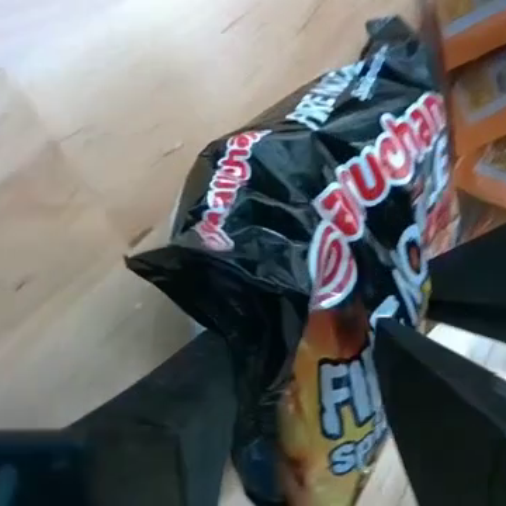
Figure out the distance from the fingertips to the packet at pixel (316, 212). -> 30 mm
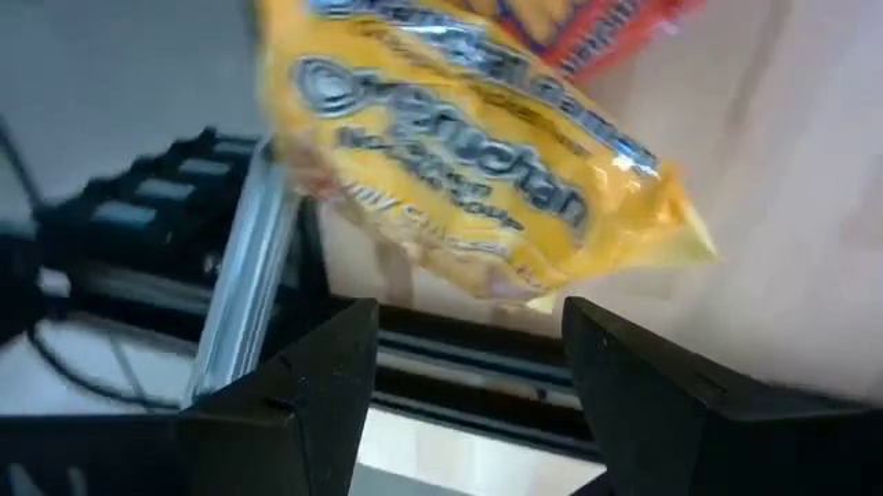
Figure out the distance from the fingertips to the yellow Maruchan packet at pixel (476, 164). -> 47 mm
